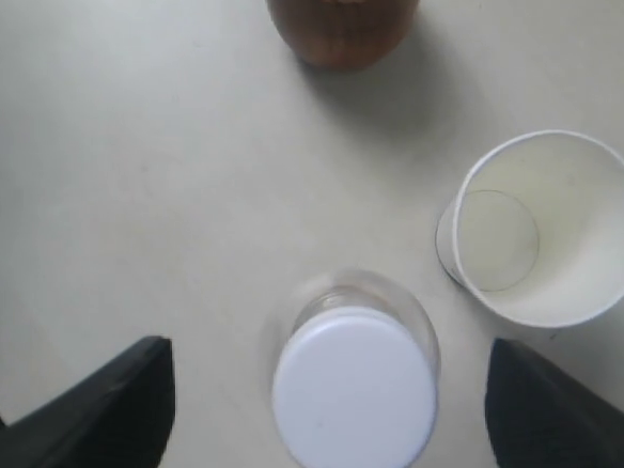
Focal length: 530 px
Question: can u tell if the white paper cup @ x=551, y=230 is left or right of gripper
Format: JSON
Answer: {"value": "right"}

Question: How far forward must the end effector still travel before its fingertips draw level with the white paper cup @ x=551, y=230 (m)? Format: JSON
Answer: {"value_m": 0.146}

